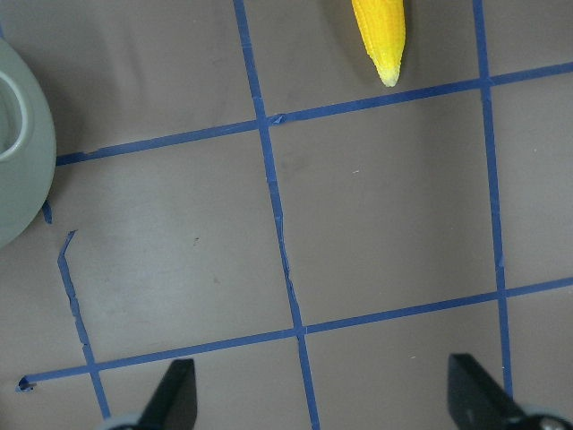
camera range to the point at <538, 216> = 46 centimeters.
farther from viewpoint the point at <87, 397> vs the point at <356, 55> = The point at <87, 397>.
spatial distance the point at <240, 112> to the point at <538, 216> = 35 centimeters.
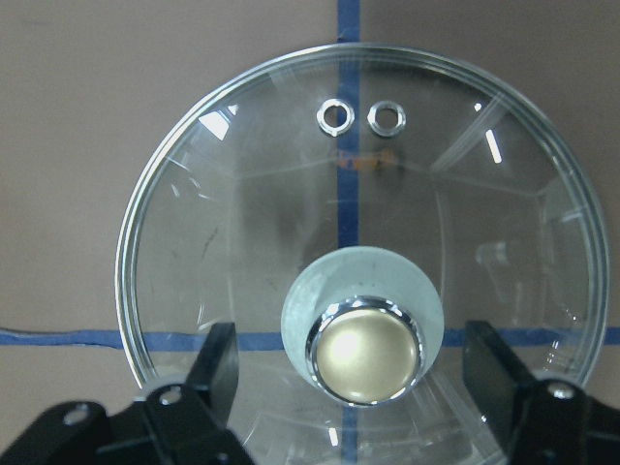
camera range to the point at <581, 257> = 22 centimeters.
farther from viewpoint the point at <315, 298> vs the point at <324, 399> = The point at <324, 399>.
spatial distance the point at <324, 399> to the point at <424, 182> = 12 centimeters.
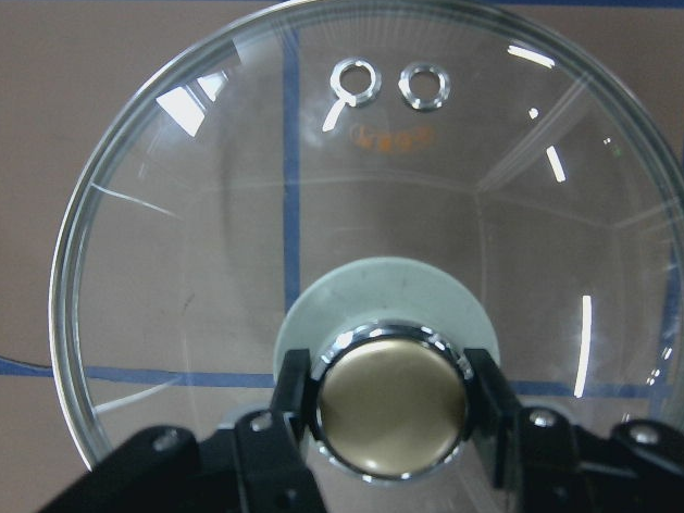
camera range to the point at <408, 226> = 31 centimeters.
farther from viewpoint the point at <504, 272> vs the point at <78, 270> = The point at <504, 272>.
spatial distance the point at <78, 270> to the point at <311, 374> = 10 centimeters.
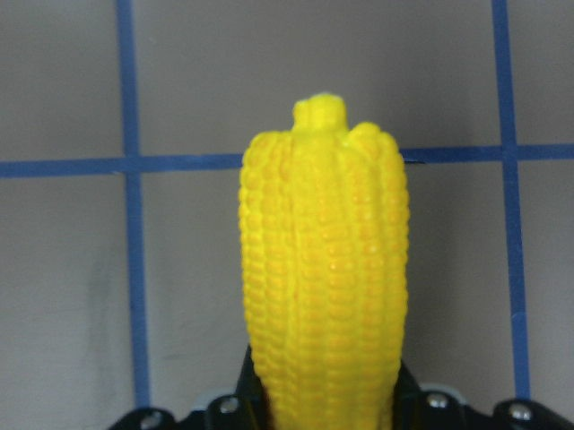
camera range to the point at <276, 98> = 25 centimeters.
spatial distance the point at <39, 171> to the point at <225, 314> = 14 centimeters.
